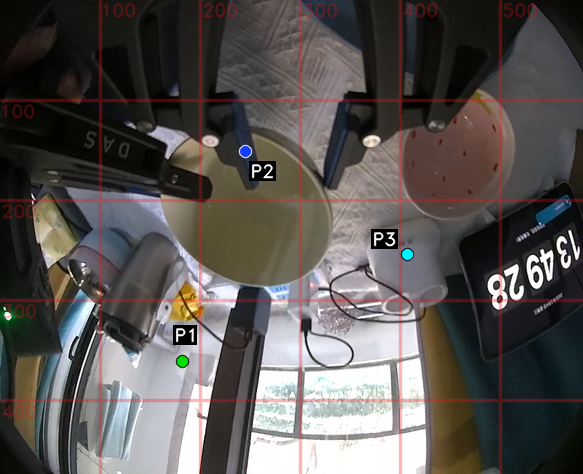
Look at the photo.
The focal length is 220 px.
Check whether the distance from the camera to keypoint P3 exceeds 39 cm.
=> No.
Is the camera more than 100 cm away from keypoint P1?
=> Yes.
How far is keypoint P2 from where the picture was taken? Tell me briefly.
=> Depth: 8.9 cm.
